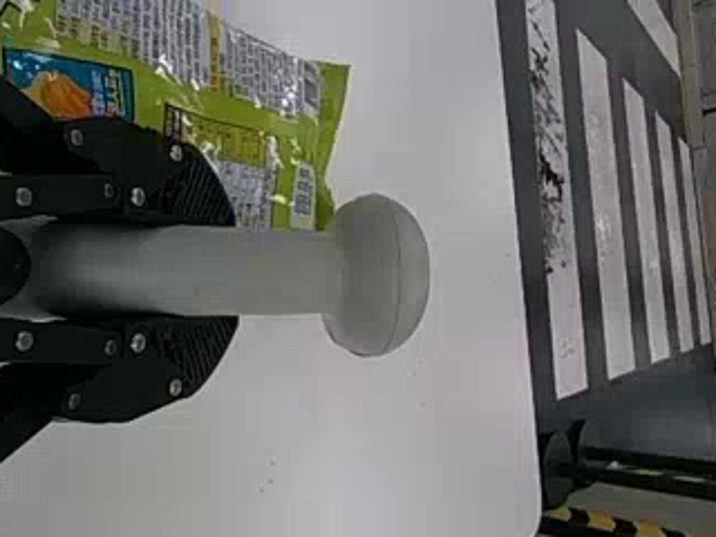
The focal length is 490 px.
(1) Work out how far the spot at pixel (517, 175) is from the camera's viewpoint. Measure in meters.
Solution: about 2.25 m
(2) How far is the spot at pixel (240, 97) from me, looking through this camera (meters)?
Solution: about 0.28 m
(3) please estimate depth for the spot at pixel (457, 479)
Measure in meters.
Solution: about 0.47 m
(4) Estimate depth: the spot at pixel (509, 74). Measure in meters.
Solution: about 2.30 m
